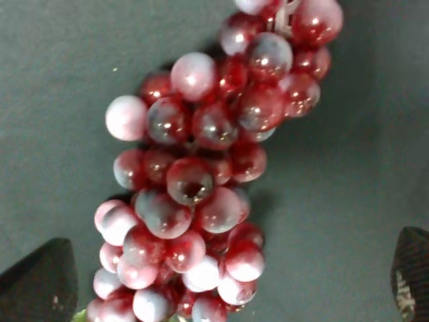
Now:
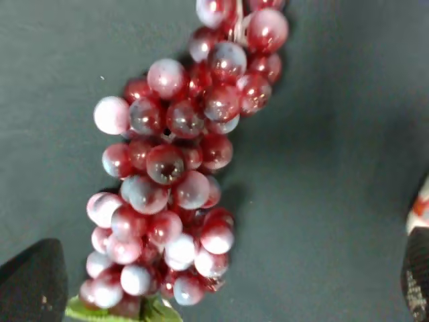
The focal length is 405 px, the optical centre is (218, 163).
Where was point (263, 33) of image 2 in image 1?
[314, 24]
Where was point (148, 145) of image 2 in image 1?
[169, 156]
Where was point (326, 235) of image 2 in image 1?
[360, 248]
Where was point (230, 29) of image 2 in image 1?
[271, 16]
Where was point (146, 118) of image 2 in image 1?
[168, 124]
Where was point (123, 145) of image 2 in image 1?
[138, 152]
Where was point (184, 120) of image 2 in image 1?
[214, 128]
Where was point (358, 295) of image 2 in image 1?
[389, 309]
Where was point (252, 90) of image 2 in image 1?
[297, 92]
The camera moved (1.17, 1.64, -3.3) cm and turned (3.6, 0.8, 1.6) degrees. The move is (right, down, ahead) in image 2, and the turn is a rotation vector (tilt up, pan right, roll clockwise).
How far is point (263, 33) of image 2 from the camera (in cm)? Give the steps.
Match in image 1: (314, 24)
Lens distortion: small
With the camera's turn undone = (314, 24) rotated by (-3.6, -0.8, -1.6) degrees = (303, 50)
Parallax in x = 303 - 263 = 40 px
Pixels from centre = 303 - 218 = 85 px
Depth = (focal length * move right - pixels from centre * move ahead) / parallax = (405 * 1.17 - 85 * (-3.3)) / 40 = (473.85 - (-280.5)) / 40 = 754.35 / 40 = 18.9 cm
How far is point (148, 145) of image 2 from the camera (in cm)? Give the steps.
Match in image 1: (169, 156)
Lens distortion: small
With the camera's turn undone = (169, 156) rotated by (-3.6, -0.8, -1.6) degrees = (163, 183)
Parallax in y = 183 - 145 = 38 px
Pixels from centre = 183 - 163 = 20 px
Depth = (focal length * move down - pixels from centre * move ahead) / parallax = (405 * 1.64 - 20 * (-3.3)) / 38 = (664.2 - (-66)) / 38 = 730.2 / 38 = 19.2 cm
